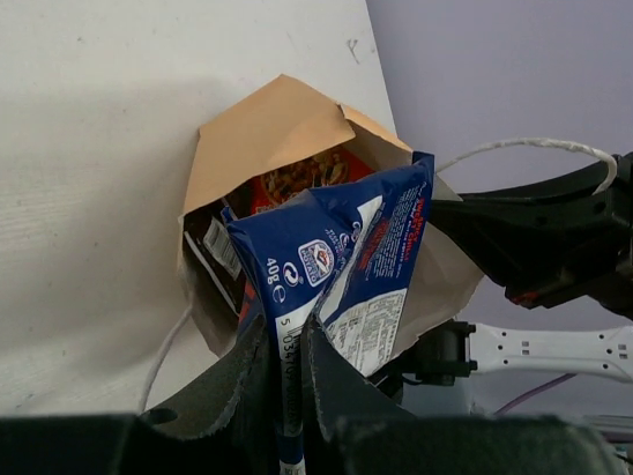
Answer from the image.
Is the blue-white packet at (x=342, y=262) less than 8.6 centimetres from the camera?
no
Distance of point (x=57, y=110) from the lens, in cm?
38.0 centimetres
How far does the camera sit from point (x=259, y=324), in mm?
122 millimetres
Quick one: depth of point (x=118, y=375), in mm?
386 millimetres
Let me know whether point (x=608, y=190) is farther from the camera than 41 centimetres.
no
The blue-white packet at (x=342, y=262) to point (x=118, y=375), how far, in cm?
31.7 centimetres
